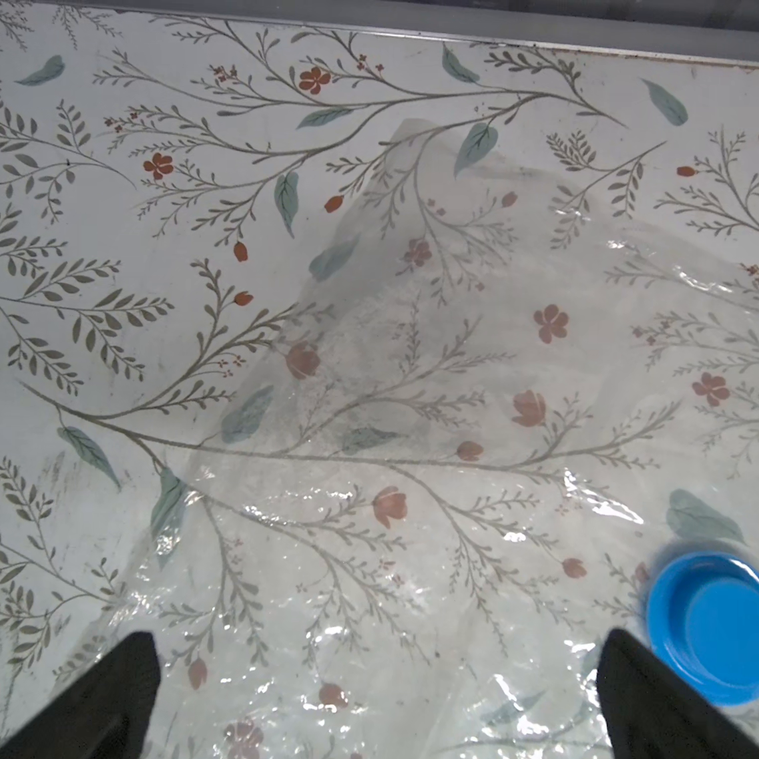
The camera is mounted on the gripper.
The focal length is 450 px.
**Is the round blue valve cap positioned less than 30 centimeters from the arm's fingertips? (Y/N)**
Y

